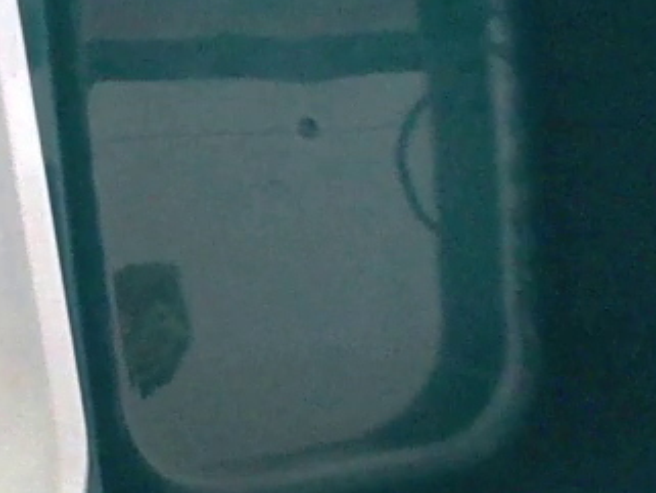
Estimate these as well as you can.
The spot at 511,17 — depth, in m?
0.261 meters

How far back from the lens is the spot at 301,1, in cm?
23.8 centimeters

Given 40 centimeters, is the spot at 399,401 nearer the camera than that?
yes

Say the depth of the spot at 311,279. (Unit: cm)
24.2 centimeters

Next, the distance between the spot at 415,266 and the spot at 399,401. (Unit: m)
0.042 meters

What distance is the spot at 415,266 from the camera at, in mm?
255 millimeters

